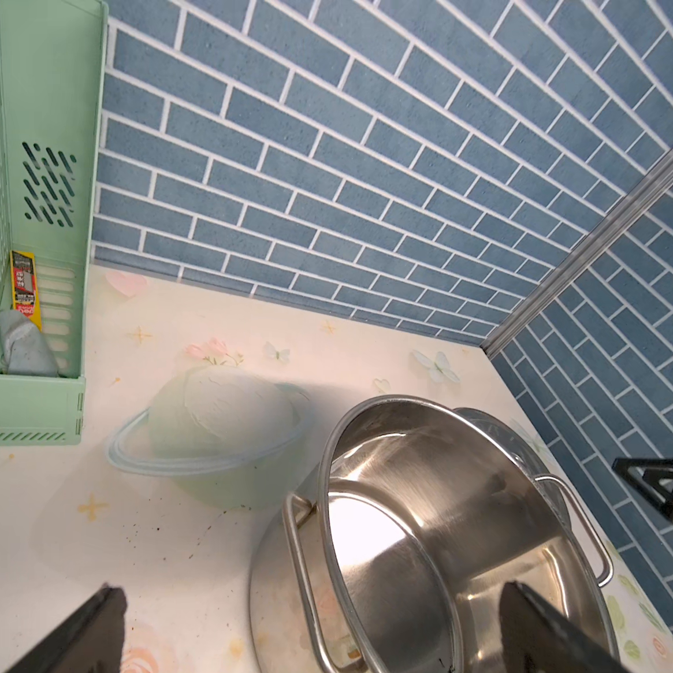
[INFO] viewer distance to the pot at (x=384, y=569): 42.6 cm
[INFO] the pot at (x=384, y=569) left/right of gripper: Right
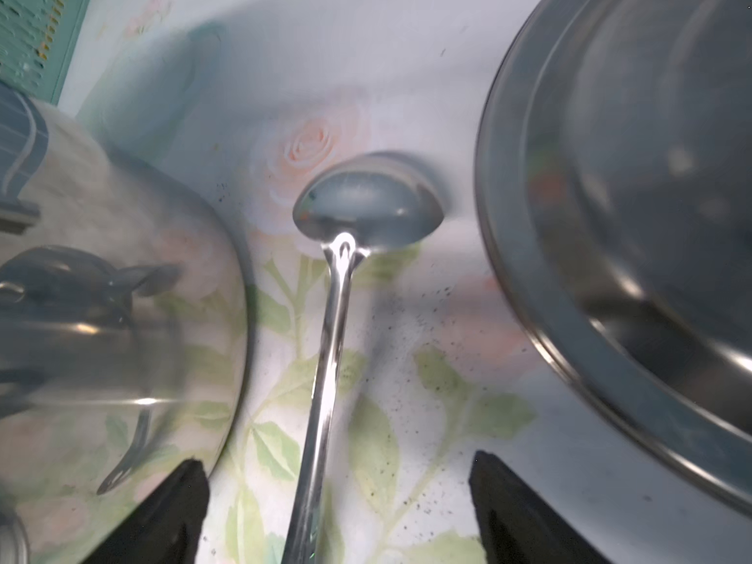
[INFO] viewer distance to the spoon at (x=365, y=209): 14.0 cm
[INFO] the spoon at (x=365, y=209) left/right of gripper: Right
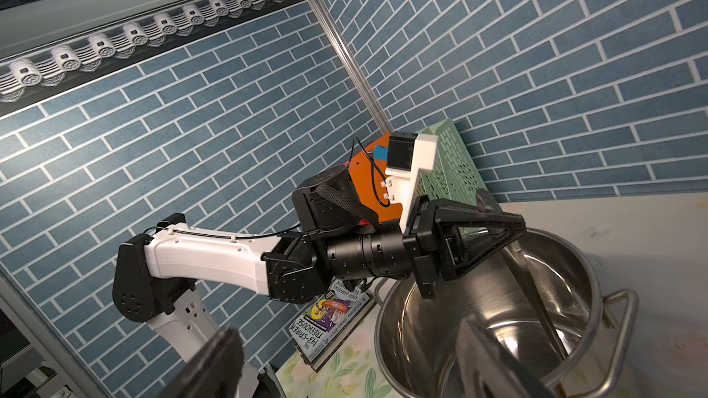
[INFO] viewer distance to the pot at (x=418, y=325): 44.5 cm
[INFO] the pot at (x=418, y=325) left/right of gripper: Right
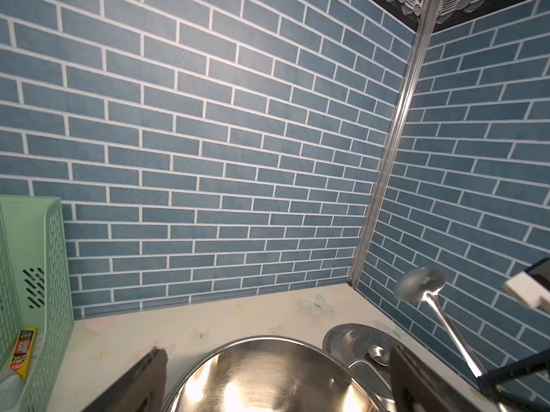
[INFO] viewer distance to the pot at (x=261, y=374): 33.5 cm
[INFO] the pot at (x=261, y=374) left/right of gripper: Left
